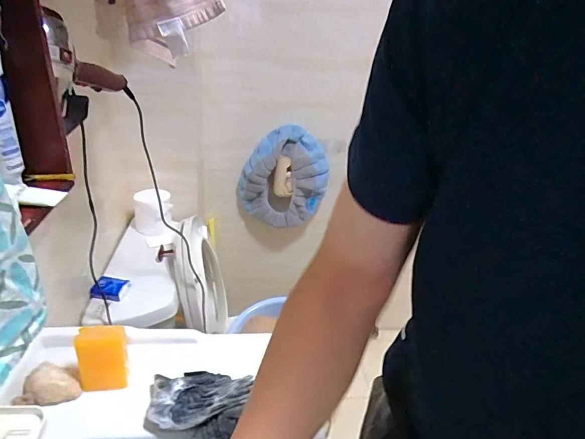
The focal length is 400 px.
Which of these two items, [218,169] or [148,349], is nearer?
[148,349]

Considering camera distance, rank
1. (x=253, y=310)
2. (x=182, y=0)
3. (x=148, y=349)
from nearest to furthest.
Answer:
1. (x=182, y=0)
2. (x=148, y=349)
3. (x=253, y=310)

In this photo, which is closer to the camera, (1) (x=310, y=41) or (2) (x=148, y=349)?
(2) (x=148, y=349)

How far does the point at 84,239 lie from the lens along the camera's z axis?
982mm

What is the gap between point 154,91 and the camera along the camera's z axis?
1.145 m

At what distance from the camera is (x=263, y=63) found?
1.425 m

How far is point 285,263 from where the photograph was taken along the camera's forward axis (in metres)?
1.692

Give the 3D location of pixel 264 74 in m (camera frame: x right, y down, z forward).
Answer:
(-0.100, -0.524, 1.452)

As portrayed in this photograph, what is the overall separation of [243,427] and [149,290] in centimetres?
68.7

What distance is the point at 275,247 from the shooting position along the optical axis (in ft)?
5.461

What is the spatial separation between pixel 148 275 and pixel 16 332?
72.5 centimetres

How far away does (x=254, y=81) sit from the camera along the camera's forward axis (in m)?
1.446

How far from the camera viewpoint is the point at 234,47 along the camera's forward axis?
1330 mm

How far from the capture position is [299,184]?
1.461 m

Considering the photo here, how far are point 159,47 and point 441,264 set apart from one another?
1.617ft

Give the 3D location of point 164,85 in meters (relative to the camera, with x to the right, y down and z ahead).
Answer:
(-0.372, -0.390, 1.174)

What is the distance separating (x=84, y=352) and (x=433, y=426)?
1.556 feet

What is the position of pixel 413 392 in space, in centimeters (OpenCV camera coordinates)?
(14.7, 21.0, 49.1)

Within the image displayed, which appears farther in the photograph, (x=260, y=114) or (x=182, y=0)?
(x=260, y=114)

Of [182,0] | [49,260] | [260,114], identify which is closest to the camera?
[182,0]

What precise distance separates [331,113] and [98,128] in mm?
796

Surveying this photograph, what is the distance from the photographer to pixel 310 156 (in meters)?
1.434

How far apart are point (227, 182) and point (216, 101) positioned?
0.292 meters
